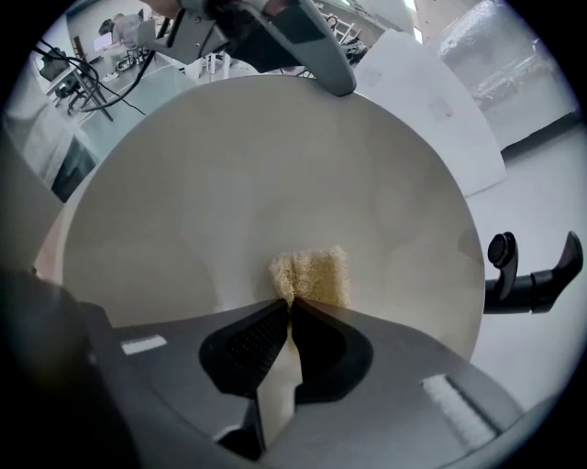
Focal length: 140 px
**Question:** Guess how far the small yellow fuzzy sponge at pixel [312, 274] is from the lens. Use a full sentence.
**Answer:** The depth of the small yellow fuzzy sponge at pixel [312, 274] is 11.7 centimeters.

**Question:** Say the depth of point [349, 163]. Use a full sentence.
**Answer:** Point [349, 163] lies at roughly 11.5 centimeters from the camera.

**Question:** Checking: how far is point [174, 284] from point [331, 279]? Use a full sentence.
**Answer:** The direct distance between point [174, 284] and point [331, 279] works out to 14.1 centimeters.

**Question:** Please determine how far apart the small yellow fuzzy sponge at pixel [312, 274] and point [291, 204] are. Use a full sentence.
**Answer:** The estimated distance from point [291, 204] to the small yellow fuzzy sponge at pixel [312, 274] is 6.3 centimeters.

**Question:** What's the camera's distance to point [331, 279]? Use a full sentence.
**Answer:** The z-distance from the camera to point [331, 279] is 11.5 centimeters.

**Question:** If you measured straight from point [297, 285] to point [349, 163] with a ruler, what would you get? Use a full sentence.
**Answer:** Point [297, 285] and point [349, 163] are 12.0 centimeters apart.

